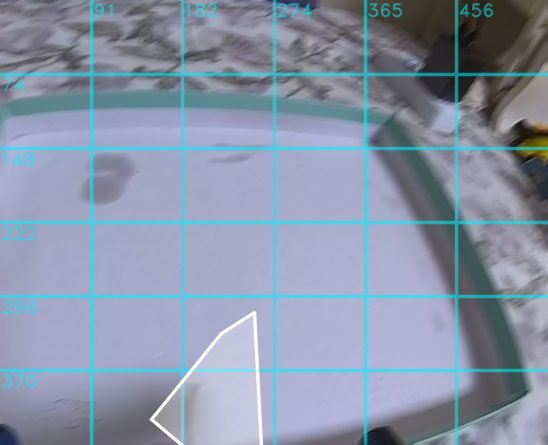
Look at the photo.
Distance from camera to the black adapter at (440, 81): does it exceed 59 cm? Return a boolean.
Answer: False
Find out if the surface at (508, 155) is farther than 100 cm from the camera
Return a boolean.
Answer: False
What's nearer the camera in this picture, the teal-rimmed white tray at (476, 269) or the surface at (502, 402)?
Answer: The surface at (502, 402)
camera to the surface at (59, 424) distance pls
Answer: Roughly 13.8 cm
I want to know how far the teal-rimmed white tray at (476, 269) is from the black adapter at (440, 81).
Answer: Roughly 23.0 cm
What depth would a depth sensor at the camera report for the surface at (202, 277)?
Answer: Roughly 20.6 cm
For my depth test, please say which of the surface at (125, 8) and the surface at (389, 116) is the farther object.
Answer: The surface at (125, 8)
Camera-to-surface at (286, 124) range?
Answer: Roughly 30.6 cm
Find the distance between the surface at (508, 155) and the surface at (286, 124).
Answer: Roughly 33.2 cm
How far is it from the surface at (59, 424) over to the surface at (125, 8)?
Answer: Roughly 43.9 cm
